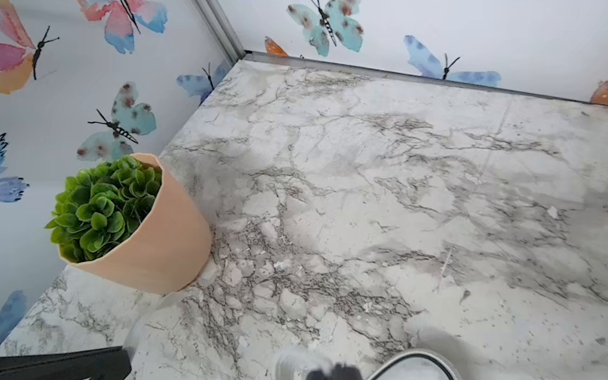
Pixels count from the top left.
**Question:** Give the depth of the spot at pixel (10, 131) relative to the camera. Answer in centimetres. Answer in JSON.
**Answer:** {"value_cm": 55.4}

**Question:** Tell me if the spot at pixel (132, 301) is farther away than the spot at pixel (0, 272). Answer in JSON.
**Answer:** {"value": false}

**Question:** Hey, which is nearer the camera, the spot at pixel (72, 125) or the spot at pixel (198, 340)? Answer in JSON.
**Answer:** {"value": "spot at pixel (198, 340)"}

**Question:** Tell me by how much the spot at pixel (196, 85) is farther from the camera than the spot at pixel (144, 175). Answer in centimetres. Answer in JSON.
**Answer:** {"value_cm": 32.2}

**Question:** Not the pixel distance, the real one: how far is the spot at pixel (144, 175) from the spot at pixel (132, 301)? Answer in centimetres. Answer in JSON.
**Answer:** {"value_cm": 16.6}

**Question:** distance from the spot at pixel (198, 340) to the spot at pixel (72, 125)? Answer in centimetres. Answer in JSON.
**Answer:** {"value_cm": 41.1}

